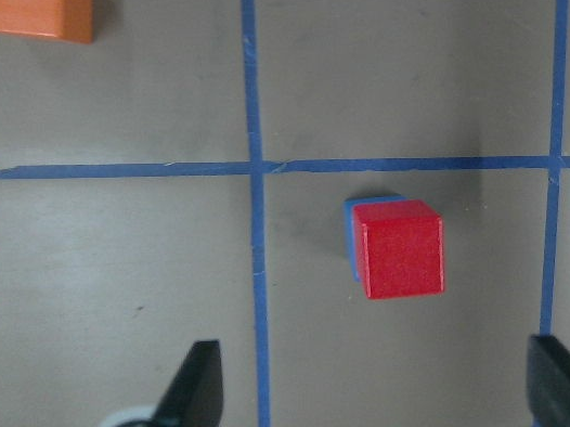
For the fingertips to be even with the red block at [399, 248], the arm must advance 0.141 m.
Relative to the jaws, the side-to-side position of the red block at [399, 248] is 0.027 m to the right.
